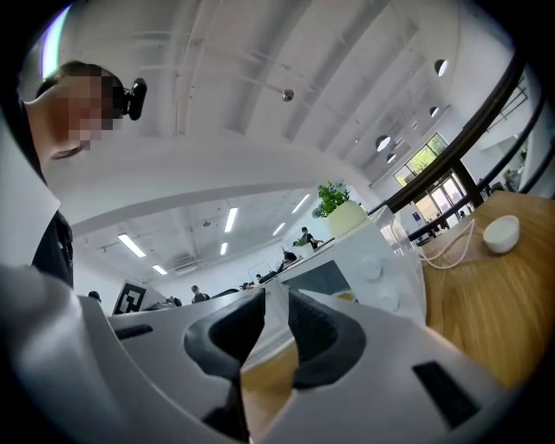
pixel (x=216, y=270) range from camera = 4.73 m.
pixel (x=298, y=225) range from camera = 5.80 m.
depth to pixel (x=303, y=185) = 2.52 m.
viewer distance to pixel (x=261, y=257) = 5.44 m.
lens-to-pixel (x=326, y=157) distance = 3.88 m.
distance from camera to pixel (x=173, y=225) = 2.79 m.
